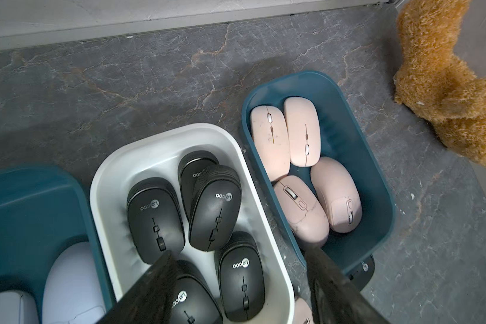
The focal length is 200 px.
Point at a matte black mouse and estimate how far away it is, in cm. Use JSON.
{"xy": [216, 198], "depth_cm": 22.7}
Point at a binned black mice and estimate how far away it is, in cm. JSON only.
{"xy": [198, 160], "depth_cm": 25.9}
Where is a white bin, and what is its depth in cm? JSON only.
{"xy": [151, 157], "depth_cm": 25.1}
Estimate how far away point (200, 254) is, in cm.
26.0
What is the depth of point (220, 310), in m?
0.239
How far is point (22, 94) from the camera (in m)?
0.257
